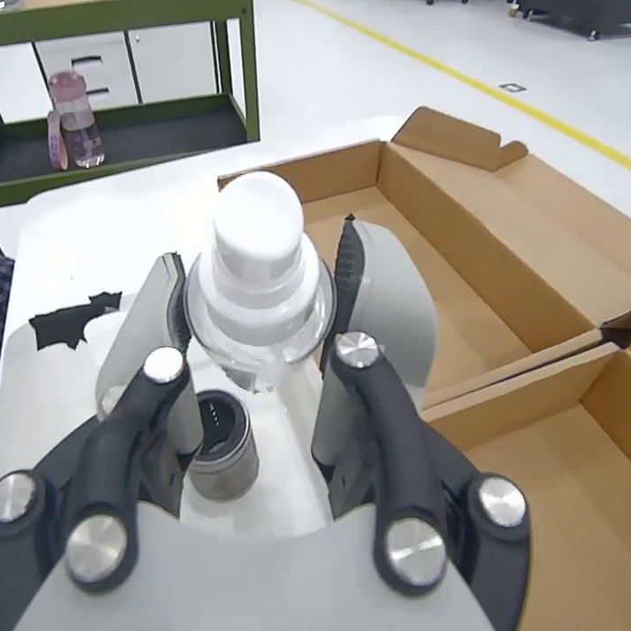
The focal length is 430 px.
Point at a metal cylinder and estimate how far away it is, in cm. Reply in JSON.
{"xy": [224, 468], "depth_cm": 25.8}
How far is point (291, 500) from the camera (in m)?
0.298
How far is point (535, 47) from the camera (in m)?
2.791
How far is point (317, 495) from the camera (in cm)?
29.9
